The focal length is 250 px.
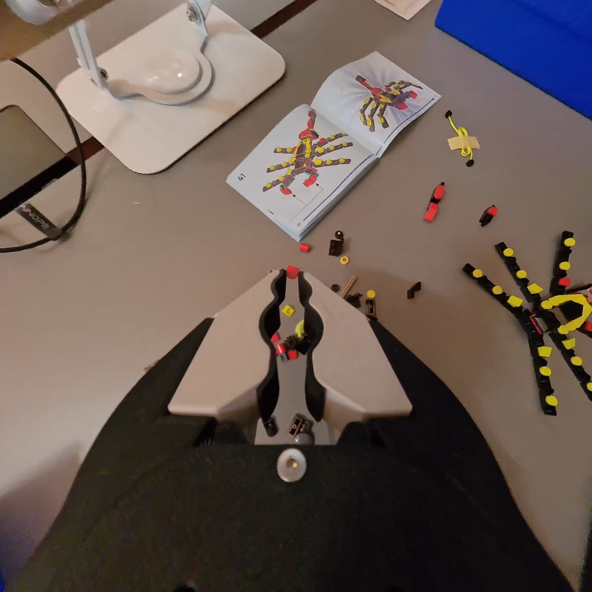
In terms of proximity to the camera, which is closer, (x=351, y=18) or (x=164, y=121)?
(x=164, y=121)

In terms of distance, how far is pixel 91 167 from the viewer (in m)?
0.259

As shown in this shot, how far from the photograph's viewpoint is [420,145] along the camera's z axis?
28.2 centimetres

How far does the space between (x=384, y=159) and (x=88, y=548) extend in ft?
1.091

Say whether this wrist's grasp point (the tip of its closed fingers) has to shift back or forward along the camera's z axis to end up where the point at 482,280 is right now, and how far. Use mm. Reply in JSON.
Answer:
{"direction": "forward", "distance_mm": 83}

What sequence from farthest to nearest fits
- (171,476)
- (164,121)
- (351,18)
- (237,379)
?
(351,18) → (164,121) → (237,379) → (171,476)

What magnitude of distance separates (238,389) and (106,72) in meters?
0.400

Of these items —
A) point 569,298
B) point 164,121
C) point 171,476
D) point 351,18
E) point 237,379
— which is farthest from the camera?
point 351,18

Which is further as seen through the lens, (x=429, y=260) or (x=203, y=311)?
(x=429, y=260)

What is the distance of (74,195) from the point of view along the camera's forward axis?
0.822ft

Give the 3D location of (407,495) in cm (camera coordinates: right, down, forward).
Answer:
(2.1, 3.7, 4.6)

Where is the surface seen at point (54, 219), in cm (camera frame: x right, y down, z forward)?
(-23.7, -7.5, 24.4)

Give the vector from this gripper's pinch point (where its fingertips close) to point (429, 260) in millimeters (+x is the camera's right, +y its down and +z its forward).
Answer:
(134, -21, 97)

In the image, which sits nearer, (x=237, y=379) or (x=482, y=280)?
(x=237, y=379)

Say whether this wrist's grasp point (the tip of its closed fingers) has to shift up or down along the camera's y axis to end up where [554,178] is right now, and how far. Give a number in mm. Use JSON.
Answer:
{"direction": "up", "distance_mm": 117}

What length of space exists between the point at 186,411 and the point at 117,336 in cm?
20.5

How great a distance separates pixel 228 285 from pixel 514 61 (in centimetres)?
43.4

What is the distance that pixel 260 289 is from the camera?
0.373 ft

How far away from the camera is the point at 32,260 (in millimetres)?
234

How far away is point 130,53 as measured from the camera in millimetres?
288

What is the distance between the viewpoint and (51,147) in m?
0.262

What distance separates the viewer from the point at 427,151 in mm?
280

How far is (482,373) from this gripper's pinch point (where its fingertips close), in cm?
20.3

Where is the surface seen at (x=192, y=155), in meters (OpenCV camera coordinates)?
(-0.112, -0.151, 0.268)

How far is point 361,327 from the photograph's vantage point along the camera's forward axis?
0.300ft

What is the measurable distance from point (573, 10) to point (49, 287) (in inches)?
22.55

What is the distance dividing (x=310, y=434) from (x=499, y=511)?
0.179 meters
